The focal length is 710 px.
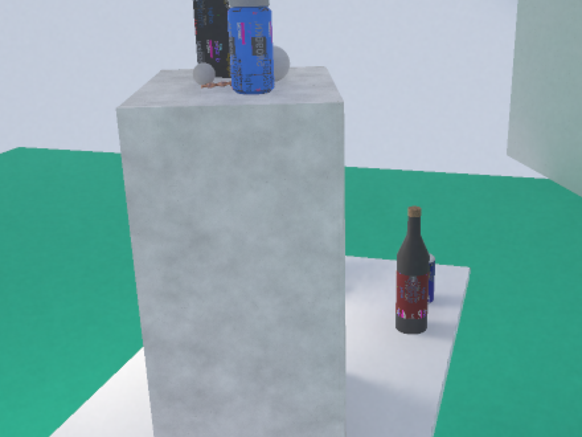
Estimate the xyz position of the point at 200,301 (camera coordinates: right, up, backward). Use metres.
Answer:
(-0.132, -0.121, -1.043)

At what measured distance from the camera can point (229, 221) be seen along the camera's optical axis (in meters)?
1.003

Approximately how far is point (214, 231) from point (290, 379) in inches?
10.48

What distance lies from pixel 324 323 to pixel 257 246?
0.522 feet

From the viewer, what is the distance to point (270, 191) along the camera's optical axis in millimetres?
990

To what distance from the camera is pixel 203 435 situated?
1.119 meters

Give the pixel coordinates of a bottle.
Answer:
(412, 278)

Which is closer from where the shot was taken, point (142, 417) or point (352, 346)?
point (142, 417)

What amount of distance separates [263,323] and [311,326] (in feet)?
0.234

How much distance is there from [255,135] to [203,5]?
0.330 metres

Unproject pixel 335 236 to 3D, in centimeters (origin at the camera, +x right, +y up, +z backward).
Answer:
(6.4, -2.6, -101.3)

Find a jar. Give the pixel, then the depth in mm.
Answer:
(250, 44), 1002 mm

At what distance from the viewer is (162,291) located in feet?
3.401

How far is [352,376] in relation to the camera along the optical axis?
1488 millimetres

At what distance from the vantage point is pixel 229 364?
107.8 centimetres

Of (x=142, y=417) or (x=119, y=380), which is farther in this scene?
(x=119, y=380)

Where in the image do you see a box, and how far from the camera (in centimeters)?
[214,7], 116.7 centimeters

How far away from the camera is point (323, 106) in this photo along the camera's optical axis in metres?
0.952

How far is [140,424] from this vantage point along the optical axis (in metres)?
1.362
